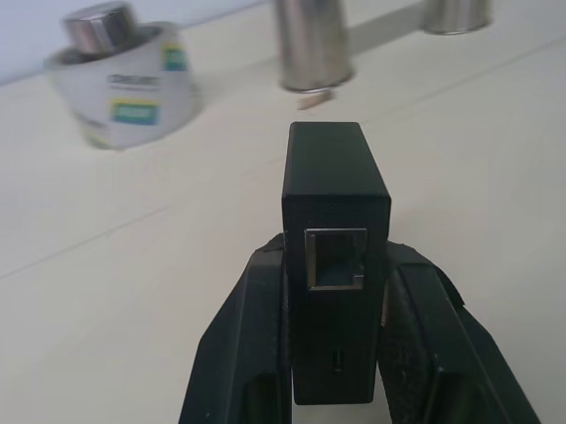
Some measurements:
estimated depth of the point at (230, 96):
32.8 centimeters.
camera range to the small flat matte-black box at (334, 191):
7.1 centimeters.
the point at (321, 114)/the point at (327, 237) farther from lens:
The point at (321, 114).
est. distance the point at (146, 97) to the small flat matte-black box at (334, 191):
23.7 centimeters.
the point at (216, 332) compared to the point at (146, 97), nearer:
The point at (216, 332).
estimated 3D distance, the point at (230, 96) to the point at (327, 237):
27.8 centimeters.
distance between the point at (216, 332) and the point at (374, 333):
3.3 centimeters.
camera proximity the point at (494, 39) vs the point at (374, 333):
The point at (374, 333).
